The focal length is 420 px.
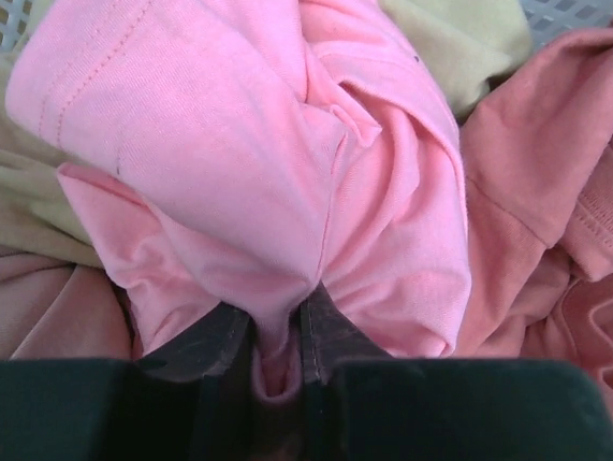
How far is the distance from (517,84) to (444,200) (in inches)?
2.32

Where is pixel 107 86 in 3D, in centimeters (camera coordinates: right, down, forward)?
(-4.4, -3.2, 9.2)

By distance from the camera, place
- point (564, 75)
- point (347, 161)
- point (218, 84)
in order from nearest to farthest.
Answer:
point (218, 84)
point (347, 161)
point (564, 75)

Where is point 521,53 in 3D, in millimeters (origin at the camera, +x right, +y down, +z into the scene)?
(80, -66, 157)

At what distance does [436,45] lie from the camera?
0.151 meters

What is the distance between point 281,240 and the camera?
107 mm

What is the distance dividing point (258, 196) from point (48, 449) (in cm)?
7.8

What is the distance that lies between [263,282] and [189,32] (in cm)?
6.2

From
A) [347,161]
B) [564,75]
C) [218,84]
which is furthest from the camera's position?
[564,75]

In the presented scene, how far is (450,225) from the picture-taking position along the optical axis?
13.5 cm

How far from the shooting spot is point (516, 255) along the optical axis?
0.165 meters

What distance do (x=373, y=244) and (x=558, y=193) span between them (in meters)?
0.078

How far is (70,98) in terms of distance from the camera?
92mm

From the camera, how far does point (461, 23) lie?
15.4 cm

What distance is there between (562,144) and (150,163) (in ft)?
0.461

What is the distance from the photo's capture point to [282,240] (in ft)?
0.352

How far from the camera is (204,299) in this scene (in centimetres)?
12.3

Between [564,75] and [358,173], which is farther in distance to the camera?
[564,75]

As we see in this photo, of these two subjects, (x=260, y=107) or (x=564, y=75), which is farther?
(x=564, y=75)

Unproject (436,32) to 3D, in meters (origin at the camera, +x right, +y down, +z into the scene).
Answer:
(0.046, -0.070, 0.150)

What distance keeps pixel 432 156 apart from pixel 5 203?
5.64 inches

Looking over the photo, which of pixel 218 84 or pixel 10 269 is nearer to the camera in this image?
pixel 218 84

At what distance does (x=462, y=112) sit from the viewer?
0.540 ft
